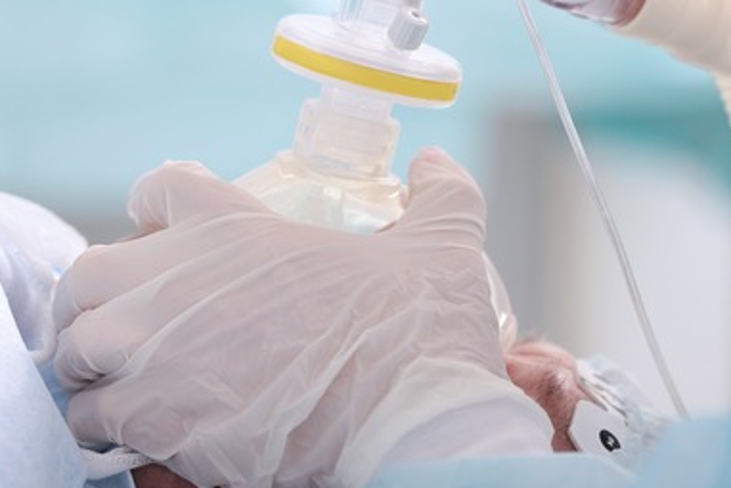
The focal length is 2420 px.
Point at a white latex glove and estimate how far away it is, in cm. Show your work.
Location: (289, 339)
Opposite edges: (60, 328), (500, 351)
Span in pixels = √((500 − 60)² + (351 − 328)²) = 441 px
True span ≈ 15.8 cm
Depth = focal length × true span / span in pixels = 2420 × 15.8 / 441 = 86.7 cm
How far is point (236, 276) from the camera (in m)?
0.874
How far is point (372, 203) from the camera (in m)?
0.948
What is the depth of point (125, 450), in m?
0.865
